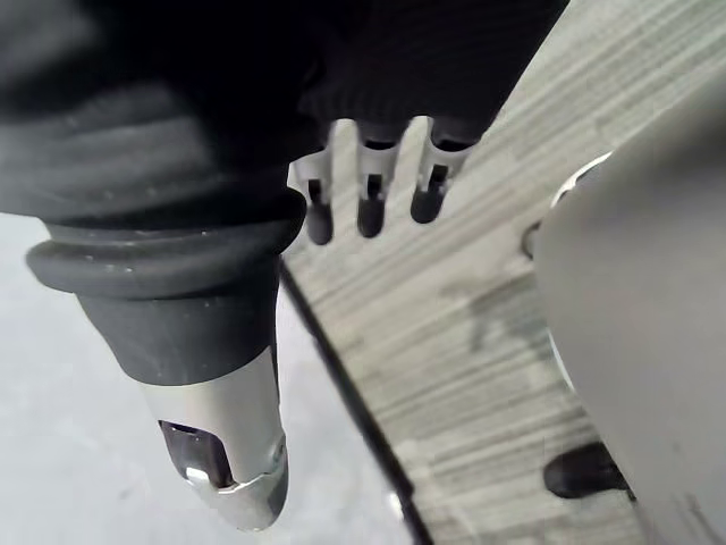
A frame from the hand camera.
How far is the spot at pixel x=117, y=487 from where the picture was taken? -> 12.2in
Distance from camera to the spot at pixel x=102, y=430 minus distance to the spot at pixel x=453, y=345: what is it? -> -10.0in
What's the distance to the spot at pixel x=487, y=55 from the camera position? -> 2.7in
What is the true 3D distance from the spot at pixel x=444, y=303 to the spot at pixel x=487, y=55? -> 20.9in
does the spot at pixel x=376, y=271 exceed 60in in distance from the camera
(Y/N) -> N
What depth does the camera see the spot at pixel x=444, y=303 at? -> 22.8in
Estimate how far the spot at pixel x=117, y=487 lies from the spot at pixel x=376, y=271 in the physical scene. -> 18.2in
